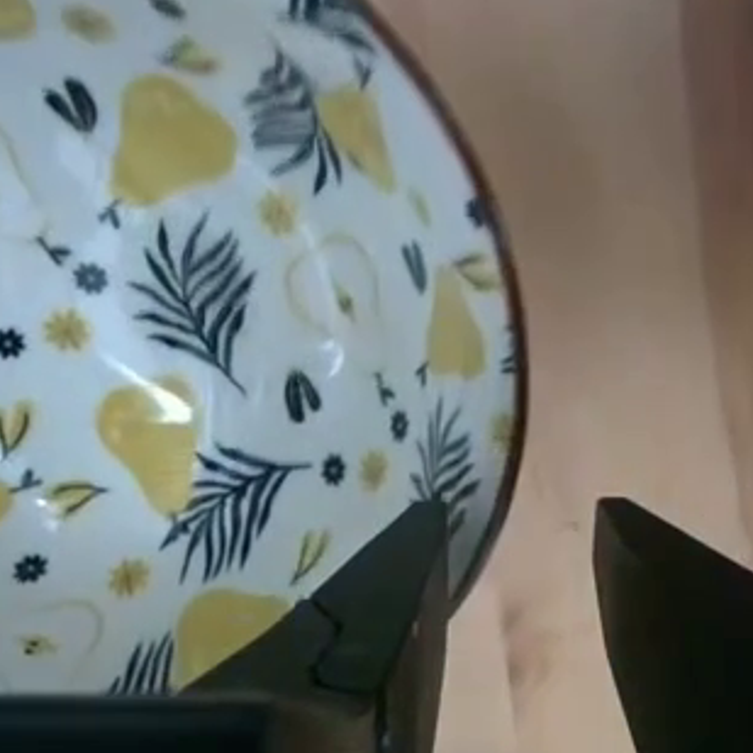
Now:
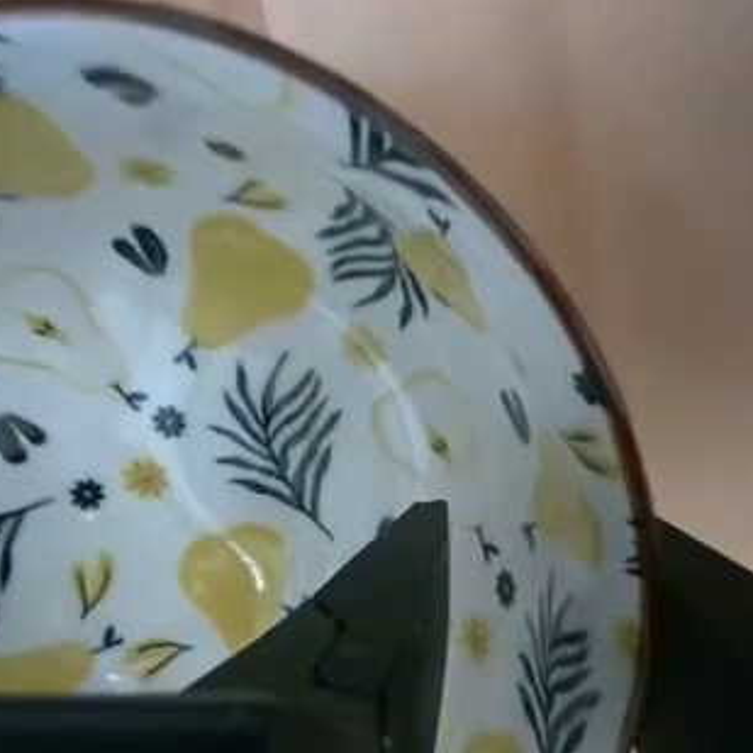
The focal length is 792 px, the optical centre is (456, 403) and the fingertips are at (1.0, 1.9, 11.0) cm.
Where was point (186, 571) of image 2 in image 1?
[103, 420]
